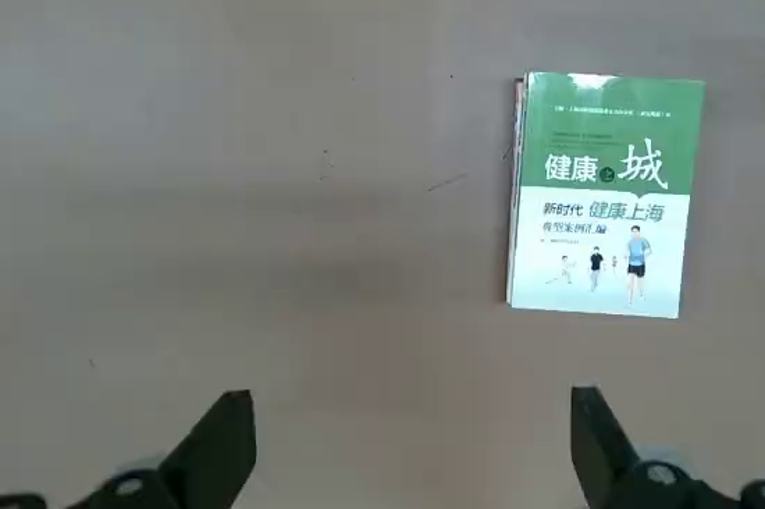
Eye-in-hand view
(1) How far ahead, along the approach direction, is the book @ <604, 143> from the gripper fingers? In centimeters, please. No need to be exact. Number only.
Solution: 39
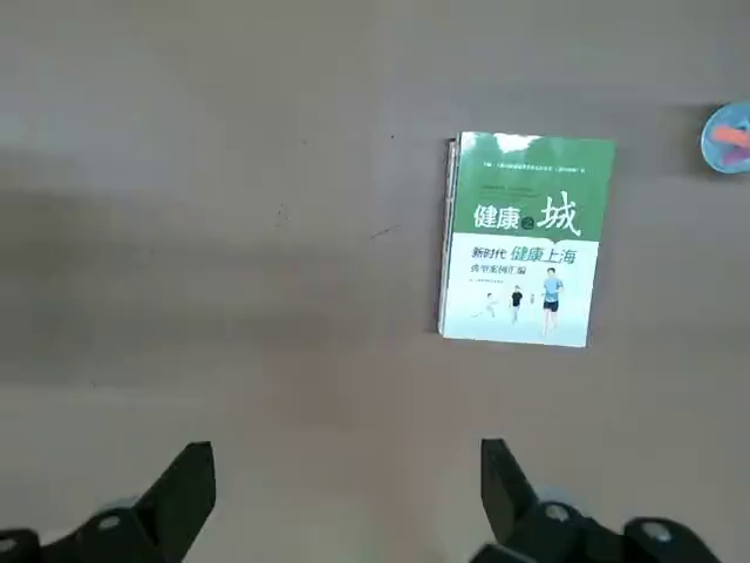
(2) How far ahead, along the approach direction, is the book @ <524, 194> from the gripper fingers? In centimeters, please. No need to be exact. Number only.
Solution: 38
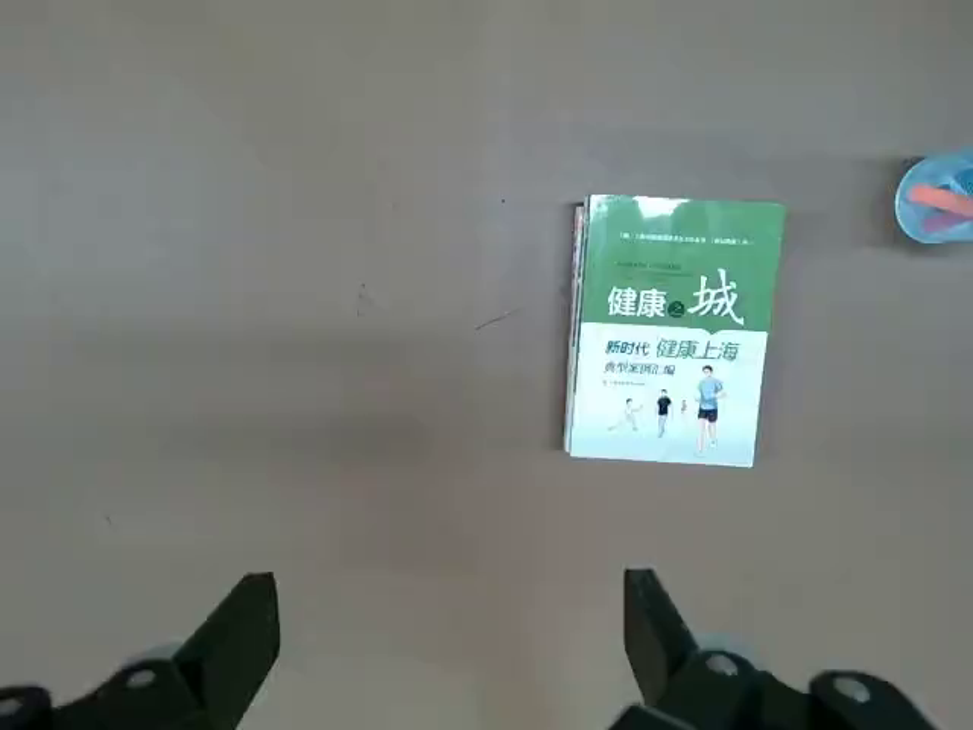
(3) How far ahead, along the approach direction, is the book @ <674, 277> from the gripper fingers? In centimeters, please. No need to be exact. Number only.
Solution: 38
